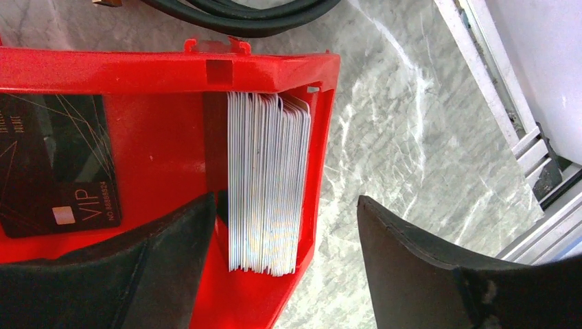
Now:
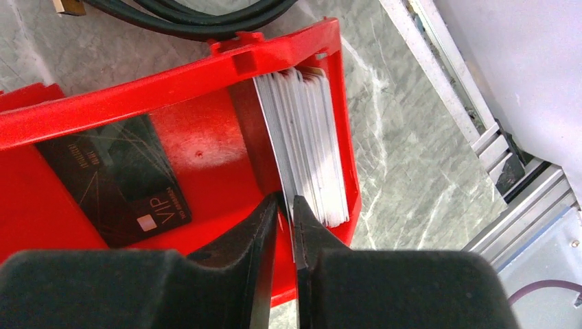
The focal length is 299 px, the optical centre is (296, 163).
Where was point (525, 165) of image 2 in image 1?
[562, 171]
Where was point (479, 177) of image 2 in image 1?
[518, 184]
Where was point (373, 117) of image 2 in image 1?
[414, 119]
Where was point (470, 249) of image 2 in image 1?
[502, 257]
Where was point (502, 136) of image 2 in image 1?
[542, 141]
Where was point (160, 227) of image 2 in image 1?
moved
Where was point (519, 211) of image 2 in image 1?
[555, 220]
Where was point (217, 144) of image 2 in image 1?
moved
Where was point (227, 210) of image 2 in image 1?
hidden
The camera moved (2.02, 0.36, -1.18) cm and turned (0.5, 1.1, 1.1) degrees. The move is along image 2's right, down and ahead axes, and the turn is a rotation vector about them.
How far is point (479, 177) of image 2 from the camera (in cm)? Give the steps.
Match in image 1: (518, 184)
Lens distortion: small
Corrected for the turn = (518, 184) rotated by (-0.5, -1.1, -1.1) degrees = (510, 182)
Shift in x = 510 - 479 = 31 px
Pixels from centre = 510 - 296 = 214 px
Depth = (focal length × move right - pixels from centre × move ahead) / shift = (299 × 2.02 - 214 × (-1.18)) / 31 = (603.98 - (-252.52)) / 31 = 856.5 / 31 = 27.6 cm
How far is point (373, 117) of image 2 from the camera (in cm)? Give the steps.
Match in image 1: (414, 119)
Lens distortion: small
Corrected for the turn = (414, 119) rotated by (-0.5, -1.1, -1.1) degrees = (406, 120)
Shift in x = 406 - 373 = 33 px
Pixels from centre = 406 - 296 = 110 px
Depth = (focal length × move right - pixels from centre × move ahead) / shift = (299 × 2.02 - 110 × (-1.18)) / 33 = (603.98 - (-129.8)) / 33 = 733.78 / 33 = 22.2 cm
